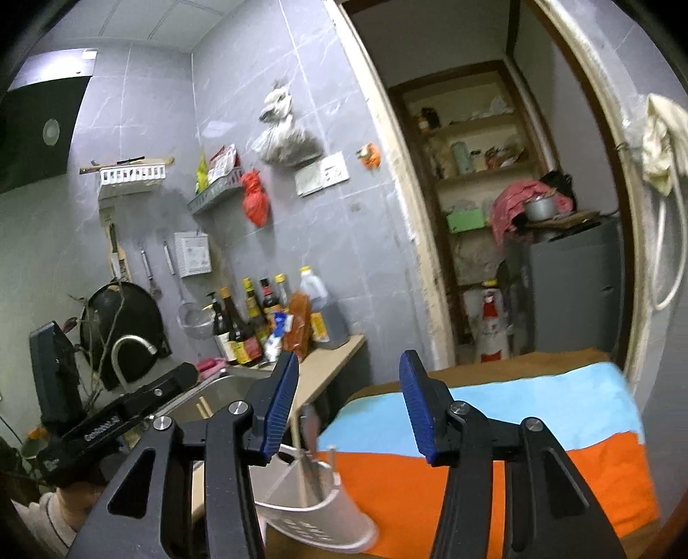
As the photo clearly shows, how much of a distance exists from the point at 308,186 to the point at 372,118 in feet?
0.909

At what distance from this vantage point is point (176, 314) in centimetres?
79.5

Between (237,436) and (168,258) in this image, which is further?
(168,258)

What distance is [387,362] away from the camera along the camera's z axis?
0.823 m

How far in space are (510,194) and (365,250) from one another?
1222 mm

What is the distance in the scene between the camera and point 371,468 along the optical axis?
0.303m

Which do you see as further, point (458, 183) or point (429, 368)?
point (458, 183)

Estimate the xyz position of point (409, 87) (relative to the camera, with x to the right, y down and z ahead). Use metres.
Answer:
(0.473, -1.509, 1.510)

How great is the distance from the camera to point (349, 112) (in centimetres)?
63.1

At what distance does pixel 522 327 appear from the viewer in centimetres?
121.5

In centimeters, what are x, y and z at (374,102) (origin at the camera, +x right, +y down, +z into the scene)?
(7.8, -52.3, 59.9)

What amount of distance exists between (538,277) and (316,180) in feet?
2.912

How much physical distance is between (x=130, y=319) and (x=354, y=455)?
71.6 cm

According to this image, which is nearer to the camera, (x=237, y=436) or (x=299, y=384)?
(x=237, y=436)

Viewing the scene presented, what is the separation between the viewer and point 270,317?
890 mm

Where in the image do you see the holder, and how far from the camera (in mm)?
[318, 516], 159 mm

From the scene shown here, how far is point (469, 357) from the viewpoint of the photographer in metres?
1.758

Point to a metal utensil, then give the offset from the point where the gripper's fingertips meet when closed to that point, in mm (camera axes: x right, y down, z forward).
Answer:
[311, 434], offset (-32, 90, 76)
